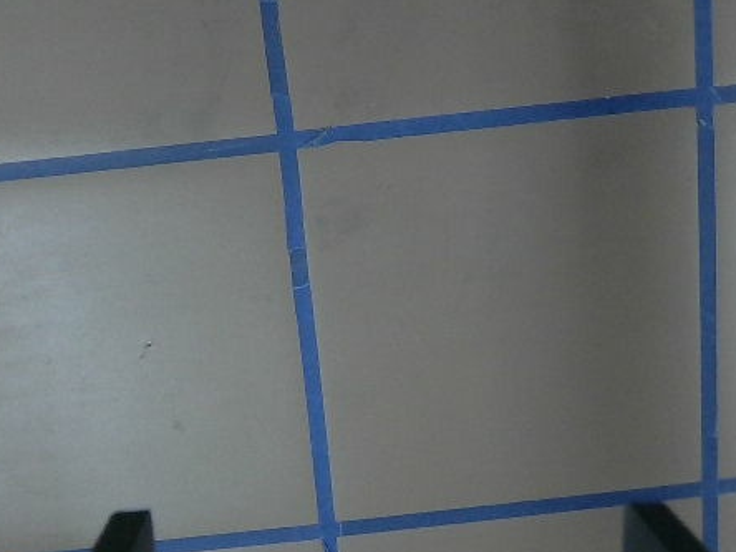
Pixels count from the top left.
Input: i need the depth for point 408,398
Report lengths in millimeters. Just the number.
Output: 473
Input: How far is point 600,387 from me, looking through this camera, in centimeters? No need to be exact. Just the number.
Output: 48
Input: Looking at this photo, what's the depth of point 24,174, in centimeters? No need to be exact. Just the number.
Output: 43
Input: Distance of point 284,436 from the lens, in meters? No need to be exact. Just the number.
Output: 0.47
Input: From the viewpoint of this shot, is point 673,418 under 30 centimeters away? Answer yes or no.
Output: no
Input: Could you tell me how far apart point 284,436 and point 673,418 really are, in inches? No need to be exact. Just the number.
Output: 9
